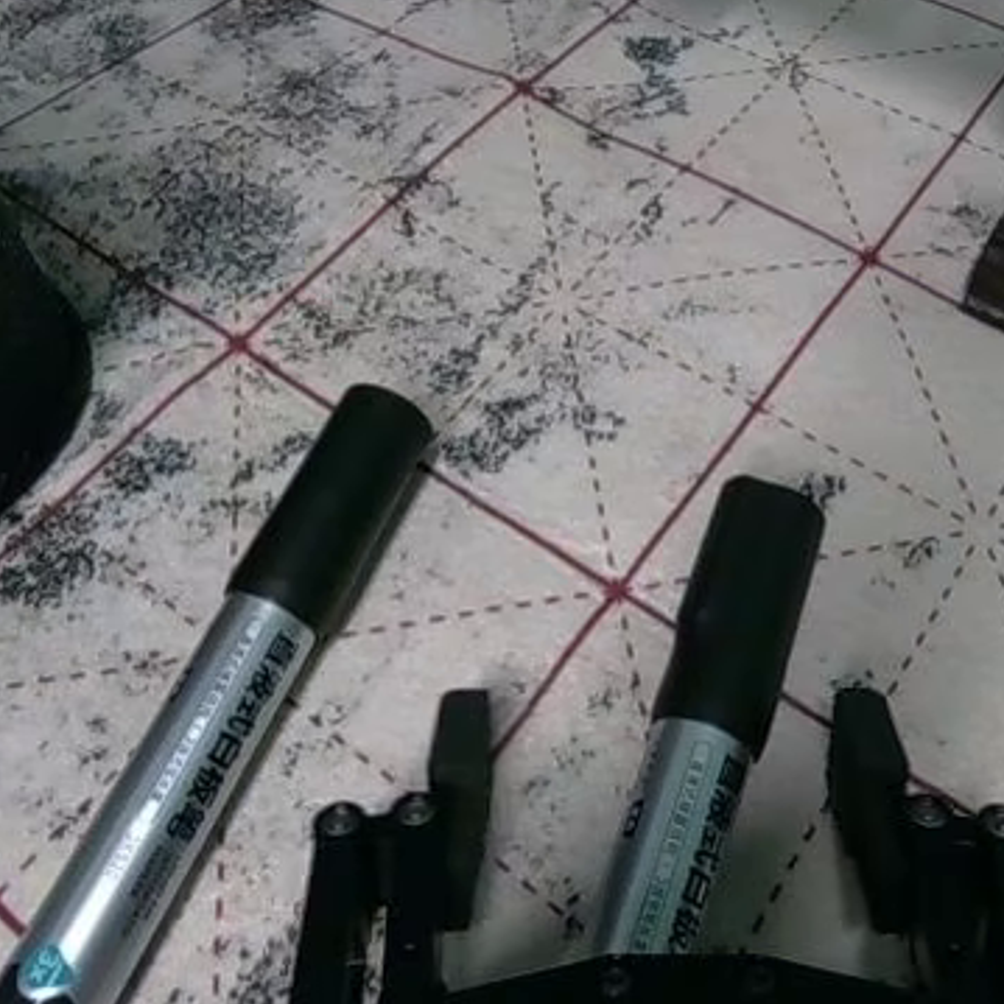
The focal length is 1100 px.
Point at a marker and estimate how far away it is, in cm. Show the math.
Position in the image: (292, 591)
Edge pixels: (160, 713), (247, 764)
Size in the image = √((247 − 160)² + (764 − 713)²) = 101 px
True size ≈ 1.6 cm
Depth = focal length × true size ÷ size in the image = 1100 × 1.6 ÷ 101 = 17.4 cm
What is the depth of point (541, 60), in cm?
29.5
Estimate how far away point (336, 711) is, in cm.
19.1
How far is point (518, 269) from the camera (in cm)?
25.1
